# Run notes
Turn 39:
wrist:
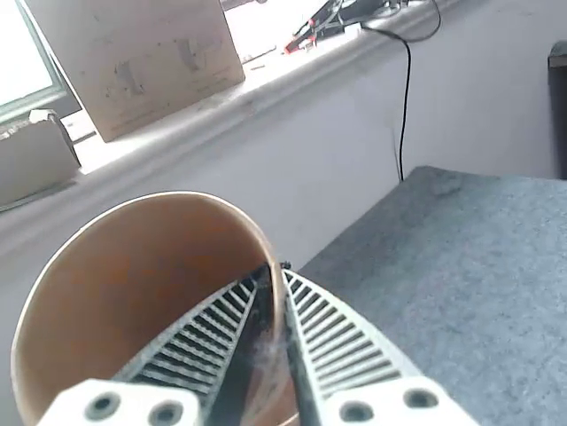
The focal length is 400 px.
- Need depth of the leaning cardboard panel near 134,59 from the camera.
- Around 40.9 centimetres.
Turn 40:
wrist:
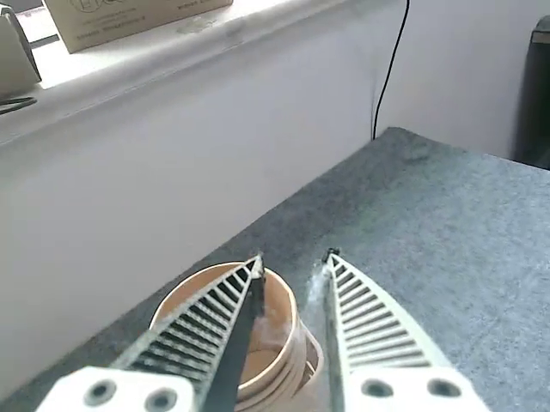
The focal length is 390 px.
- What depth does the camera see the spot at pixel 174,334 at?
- Around 9.5 centimetres.
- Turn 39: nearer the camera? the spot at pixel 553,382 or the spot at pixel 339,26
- The spot at pixel 553,382.
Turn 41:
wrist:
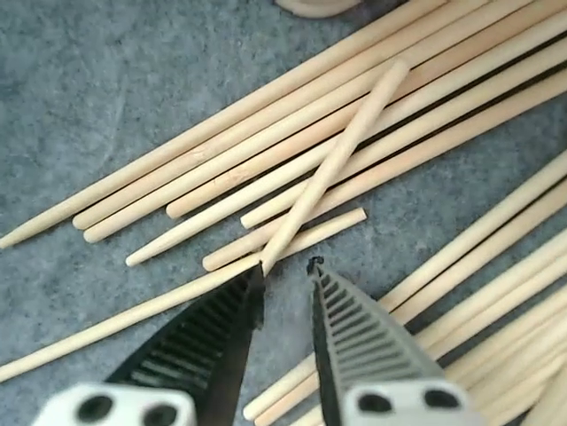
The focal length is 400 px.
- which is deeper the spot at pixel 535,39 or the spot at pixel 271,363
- The spot at pixel 271,363.
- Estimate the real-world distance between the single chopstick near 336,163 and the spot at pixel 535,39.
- Around 6.4 centimetres.
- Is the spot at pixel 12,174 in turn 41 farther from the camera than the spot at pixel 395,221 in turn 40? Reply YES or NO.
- NO.
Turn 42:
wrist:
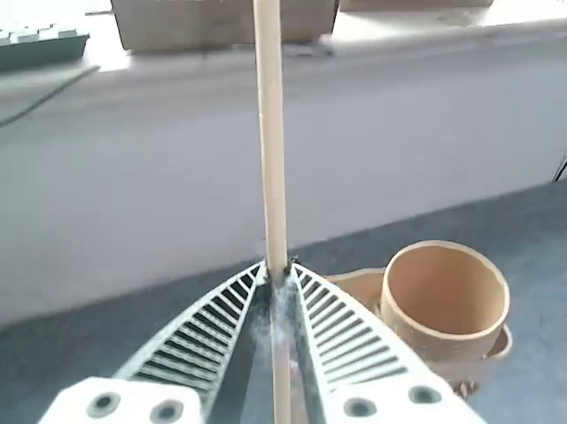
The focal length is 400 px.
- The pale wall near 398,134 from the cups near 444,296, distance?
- Around 26.0 centimetres.
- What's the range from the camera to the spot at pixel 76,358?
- Around 42.7 centimetres.
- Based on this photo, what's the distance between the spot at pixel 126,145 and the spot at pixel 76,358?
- Around 23.3 centimetres.
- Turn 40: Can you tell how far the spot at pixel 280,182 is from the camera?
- Around 56.3 centimetres.
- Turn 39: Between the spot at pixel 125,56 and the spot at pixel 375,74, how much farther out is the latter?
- Around 19.1 centimetres.
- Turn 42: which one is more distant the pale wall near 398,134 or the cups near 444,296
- The pale wall.
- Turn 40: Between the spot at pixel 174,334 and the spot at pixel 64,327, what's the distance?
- Around 39.5 centimetres.
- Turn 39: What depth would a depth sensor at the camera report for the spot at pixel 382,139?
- Around 63.8 centimetres.
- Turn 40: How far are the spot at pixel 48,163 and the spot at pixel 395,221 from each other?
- Around 39.8 centimetres.
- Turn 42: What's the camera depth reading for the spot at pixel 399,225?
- Around 58.5 centimetres.
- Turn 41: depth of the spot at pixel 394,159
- Around 12.4 centimetres.
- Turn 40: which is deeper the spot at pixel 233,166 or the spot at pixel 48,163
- The spot at pixel 233,166.
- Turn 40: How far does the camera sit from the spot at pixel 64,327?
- Around 42.0 centimetres.
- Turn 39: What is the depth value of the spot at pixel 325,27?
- Around 51.8 centimetres.
